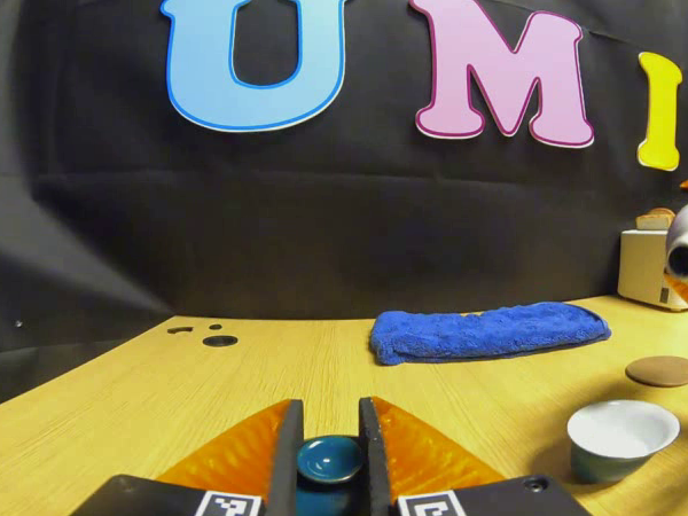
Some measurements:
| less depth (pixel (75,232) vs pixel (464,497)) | pixel (464,497) |
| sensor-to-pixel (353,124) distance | 0.531 m |
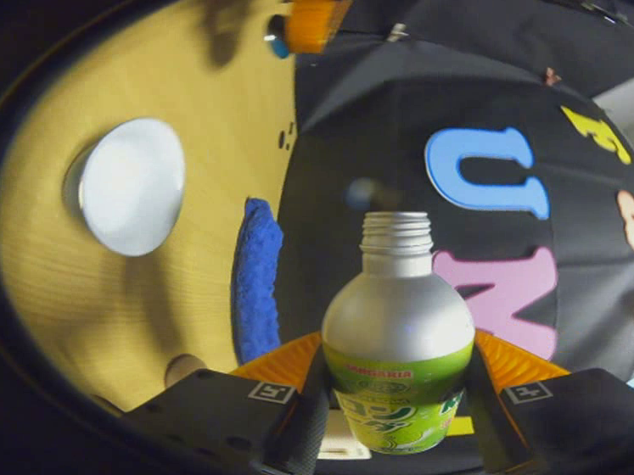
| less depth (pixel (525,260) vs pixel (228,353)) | pixel (228,353) |
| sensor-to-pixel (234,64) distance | 0.275 m |
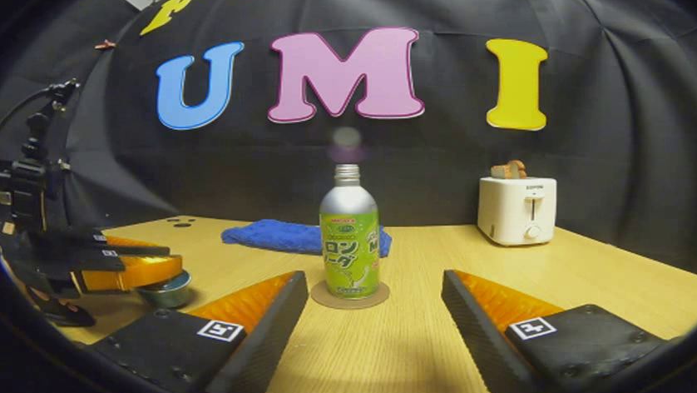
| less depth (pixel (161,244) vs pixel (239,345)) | pixel (239,345) |
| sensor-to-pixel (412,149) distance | 0.577 m |
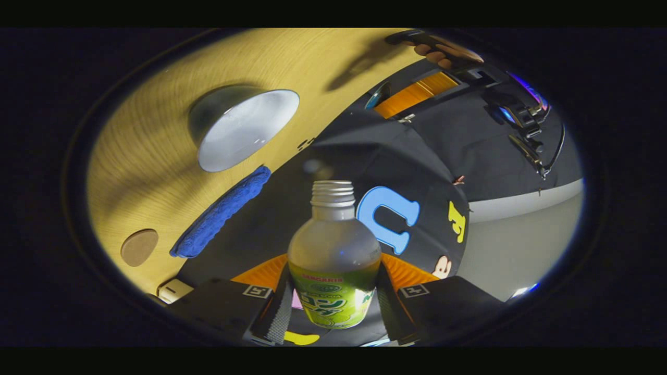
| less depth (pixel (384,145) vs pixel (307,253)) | pixel (307,253) |
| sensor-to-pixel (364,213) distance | 0.579 m |
